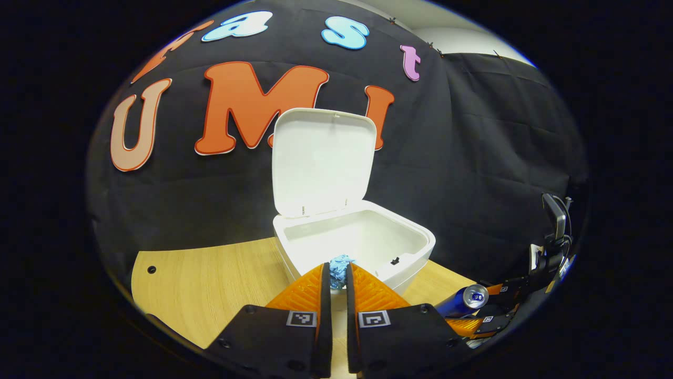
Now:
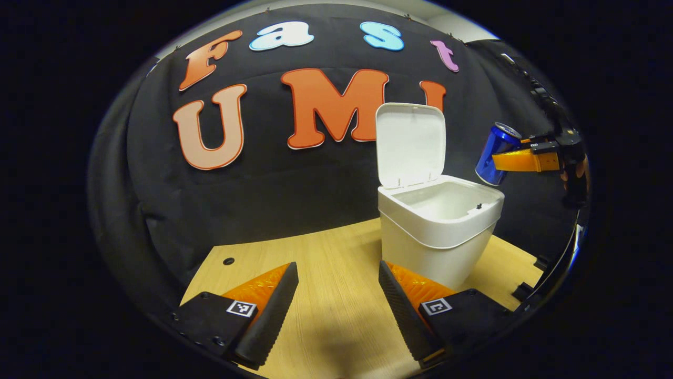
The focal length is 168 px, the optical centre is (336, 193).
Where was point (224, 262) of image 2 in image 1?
[148, 270]
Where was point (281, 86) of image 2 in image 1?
[203, 80]
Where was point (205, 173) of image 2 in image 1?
[123, 175]
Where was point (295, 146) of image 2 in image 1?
[202, 151]
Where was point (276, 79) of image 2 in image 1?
[202, 73]
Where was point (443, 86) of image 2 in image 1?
[392, 93]
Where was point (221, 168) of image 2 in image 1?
[134, 170]
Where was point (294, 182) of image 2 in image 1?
[202, 192]
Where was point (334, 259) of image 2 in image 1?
[246, 278]
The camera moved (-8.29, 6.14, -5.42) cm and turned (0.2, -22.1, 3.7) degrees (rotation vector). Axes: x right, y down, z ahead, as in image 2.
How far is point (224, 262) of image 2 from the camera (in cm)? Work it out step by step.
Match in image 1: (148, 270)
Lens distortion: too large to triangulate
Estimated depth: about 52.4 cm
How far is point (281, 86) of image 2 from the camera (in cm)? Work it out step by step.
Match in image 1: (203, 80)
Lens distortion: too large to triangulate
Estimated depth: about 41.1 cm
